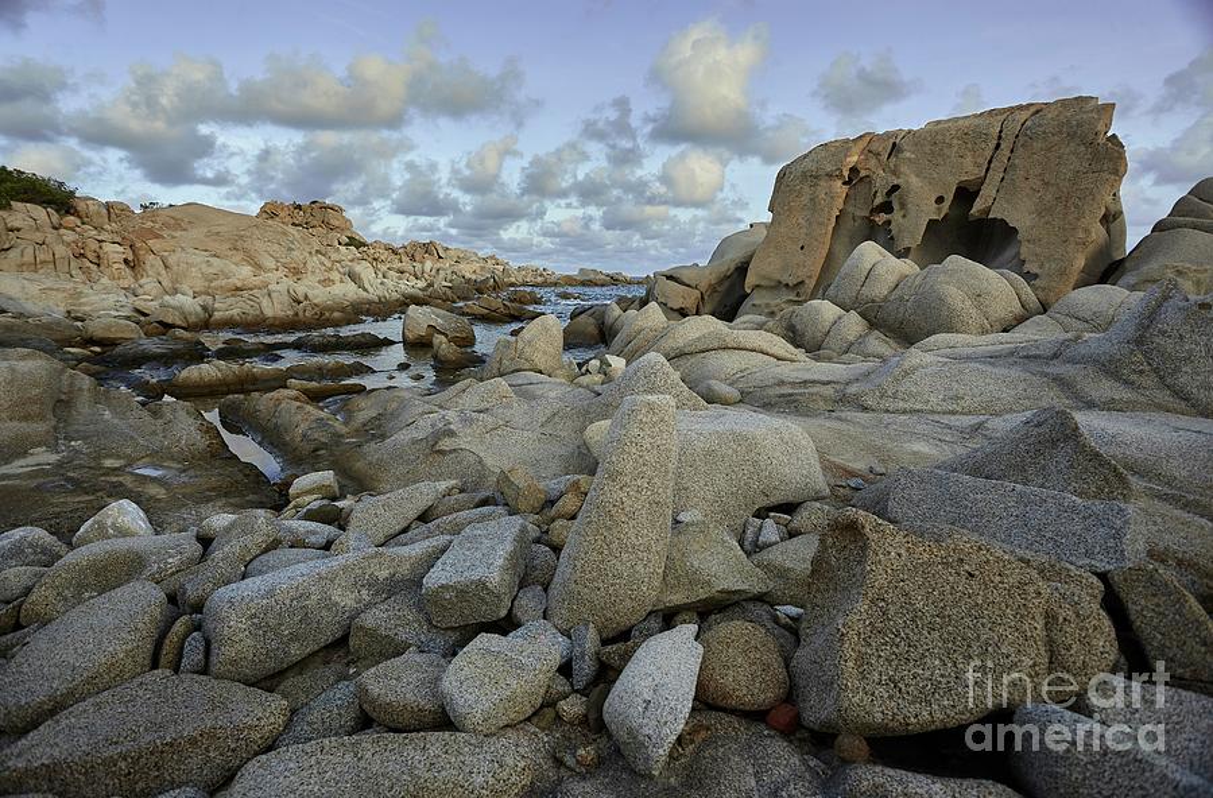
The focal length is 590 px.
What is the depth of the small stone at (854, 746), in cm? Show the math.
Edges: (833, 748), (870, 748)
Real size ≈ 14.6 cm
Apparent size = 870 - 833 = 37 px
Distance = focal length * real size / apparent size = 590 * 14.6 / 37 = 232.8 cm
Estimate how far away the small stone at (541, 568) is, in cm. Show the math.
Edges: (538, 542), (528, 586)
Real size ≈ 28.0 cm
Apparent size = sqrt((538 - 528)^2 + (586 - 542)^2) = 45 px
Distance = focal length * real size / apparent size = 590 * 28.0 / 45 = 367.1 cm
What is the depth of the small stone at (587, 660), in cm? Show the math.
Edges: (585, 623), (585, 688)
Real size ≈ 31.8 cm
Apparent size = 688 - 623 = 65 px
Distance = focal length * real size / apparent size = 590 * 31.8 / 65 = 288.6 cm
